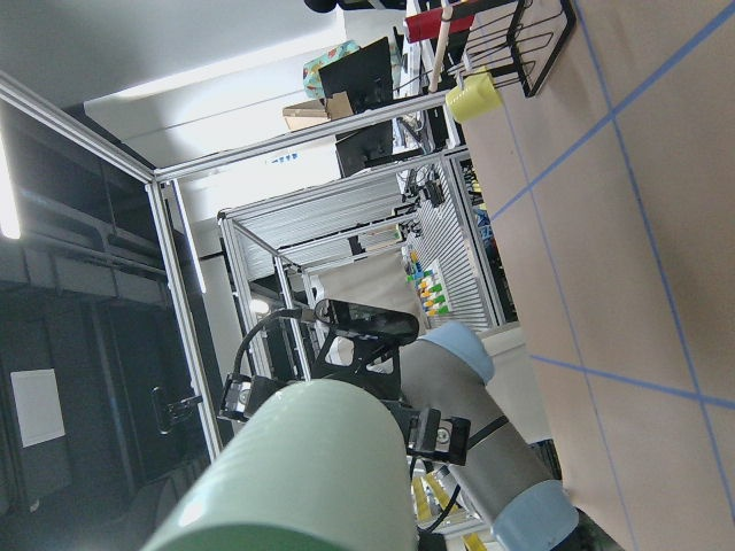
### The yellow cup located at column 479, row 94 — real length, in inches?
3.3in

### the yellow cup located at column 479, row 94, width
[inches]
2.3in

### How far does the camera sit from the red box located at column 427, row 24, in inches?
52.8in

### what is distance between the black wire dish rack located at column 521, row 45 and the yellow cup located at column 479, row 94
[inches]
6.0in

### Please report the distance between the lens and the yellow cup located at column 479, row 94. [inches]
35.8in

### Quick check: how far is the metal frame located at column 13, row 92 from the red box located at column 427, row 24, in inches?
36.8in

